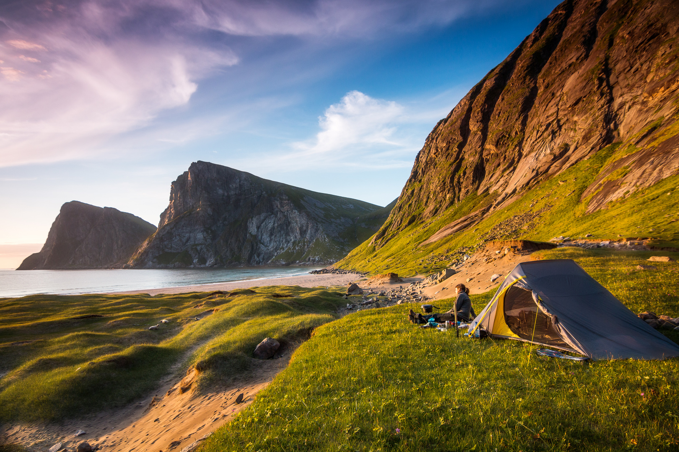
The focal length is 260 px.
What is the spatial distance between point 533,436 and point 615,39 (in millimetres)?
100003

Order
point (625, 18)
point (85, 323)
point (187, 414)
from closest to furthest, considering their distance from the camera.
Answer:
point (187, 414) < point (85, 323) < point (625, 18)

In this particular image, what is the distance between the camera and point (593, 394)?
7141 millimetres

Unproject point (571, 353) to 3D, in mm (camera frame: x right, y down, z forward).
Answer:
(9093, 4995, 10211)

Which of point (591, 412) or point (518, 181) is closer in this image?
point (591, 412)

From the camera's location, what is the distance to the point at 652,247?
84.4ft

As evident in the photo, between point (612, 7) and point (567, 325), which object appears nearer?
point (567, 325)

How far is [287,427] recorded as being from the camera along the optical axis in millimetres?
6875

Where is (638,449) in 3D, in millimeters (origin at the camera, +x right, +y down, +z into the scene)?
(5889, 4405, 5113)

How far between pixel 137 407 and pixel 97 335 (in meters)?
15.1

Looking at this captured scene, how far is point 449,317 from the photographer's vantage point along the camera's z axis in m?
16.1

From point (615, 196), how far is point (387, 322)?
49.3 meters

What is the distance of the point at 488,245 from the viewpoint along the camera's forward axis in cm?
3678

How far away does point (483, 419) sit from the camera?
20.9ft

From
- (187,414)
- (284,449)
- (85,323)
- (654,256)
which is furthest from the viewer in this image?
(85,323)

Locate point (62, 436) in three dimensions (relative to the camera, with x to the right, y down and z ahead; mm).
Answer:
(-13299, 10118, 12492)

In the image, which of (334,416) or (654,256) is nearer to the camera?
(334,416)

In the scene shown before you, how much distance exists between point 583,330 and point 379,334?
8.91m

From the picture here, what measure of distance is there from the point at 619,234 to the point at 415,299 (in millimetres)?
25606

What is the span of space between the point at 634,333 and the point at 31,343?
41.4 metres

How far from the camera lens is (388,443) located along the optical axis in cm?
596

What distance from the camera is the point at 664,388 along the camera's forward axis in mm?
6918

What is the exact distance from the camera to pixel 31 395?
47.7 ft
